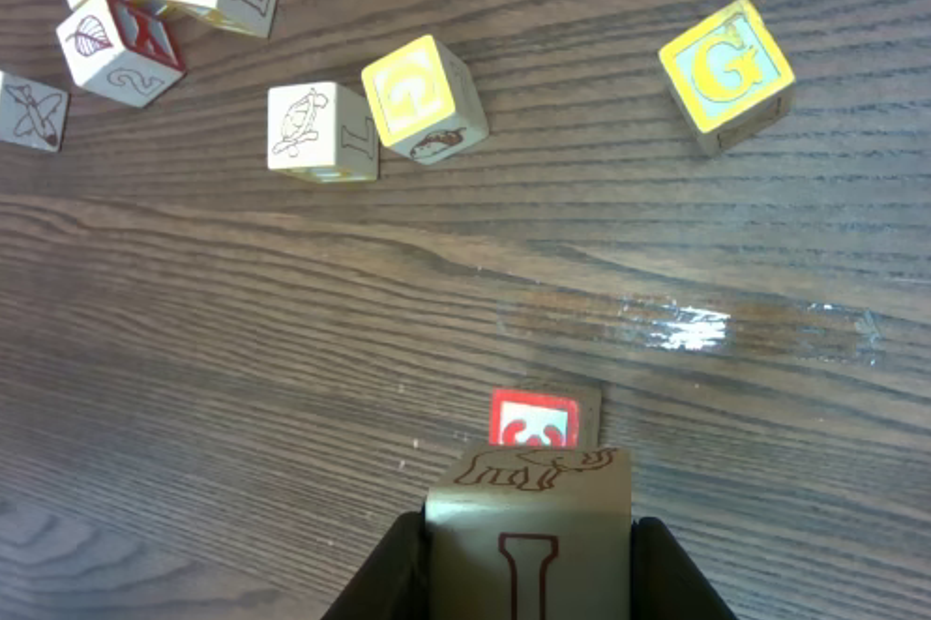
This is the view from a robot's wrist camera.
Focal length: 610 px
[request] If a grayscale depth render shows close things white and distant things black, which would be blacker, the plain cube located at (14, 107) or the yellow-faced cube located at (729, 73)?
A. the plain cube
B. the yellow-faced cube
[reply] A
[request] Of the two ends of the x-interval covering the pale wooden cube located at (429, 115) and the plain cube located at (14, 107), which, left or right, is set by the pale wooden cube located at (429, 115)?
A. left
B. right
[reply] B
[request] Of the pale wooden cube located at (429, 115) and the plain cube located at (14, 107), how many sit further left in the photo than the plain cube located at (14, 107): none or one?
A. one
B. none
[reply] B
